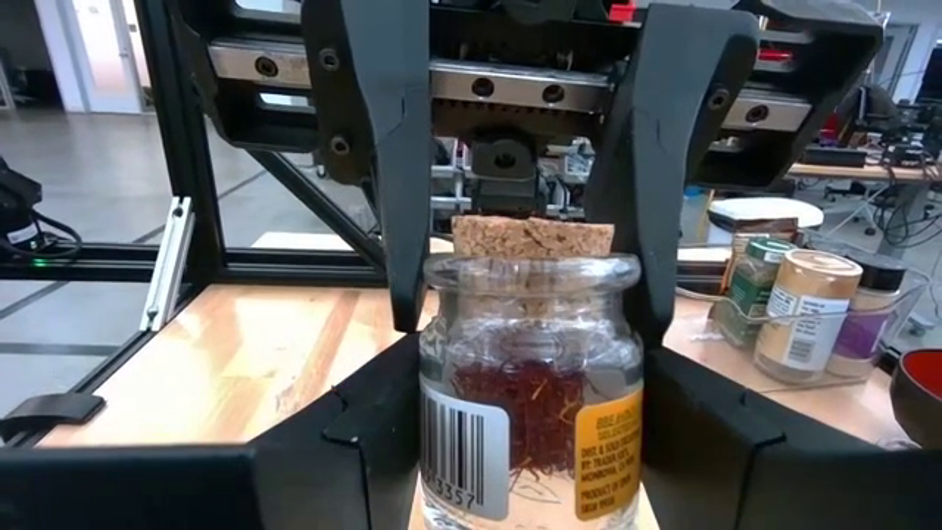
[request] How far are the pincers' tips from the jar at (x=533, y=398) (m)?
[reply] 0.037
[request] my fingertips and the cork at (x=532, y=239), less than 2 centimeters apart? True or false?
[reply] False.
